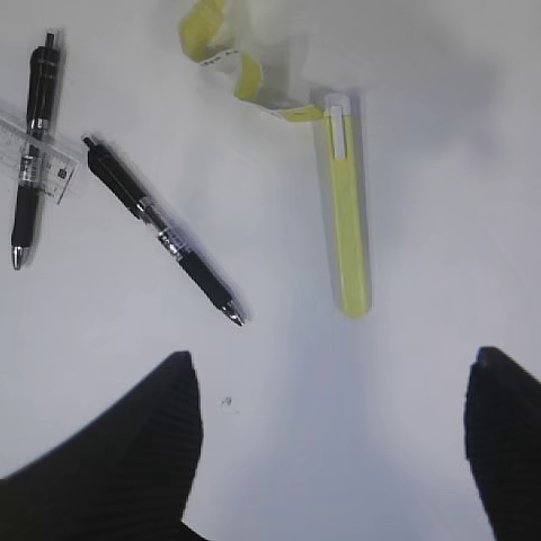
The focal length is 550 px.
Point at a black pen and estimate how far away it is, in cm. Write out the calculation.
Position in the image: (103, 163)
Edge pixels: (84, 143), (241, 315)
Apparent size = √((241 − 84)² + (315 − 143)²) = 233 px
Actual size ≈ 14.2 cm
Distance = focal length × actual size / apparent size = 550 × 14.2 / 233 = 33.5 cm
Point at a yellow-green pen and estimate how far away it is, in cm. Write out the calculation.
Position in the image: (338, 109)
Edge pixels: (336, 93), (357, 316)
Apparent size = √((357 − 336)² + (316 − 93)²) = 224 px
Actual size ≈ 12.8 cm
Distance = focal length × actual size / apparent size = 550 × 12.8 / 224 = 31.4 cm
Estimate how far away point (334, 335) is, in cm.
33.4
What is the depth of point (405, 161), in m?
0.316
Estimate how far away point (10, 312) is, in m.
0.366
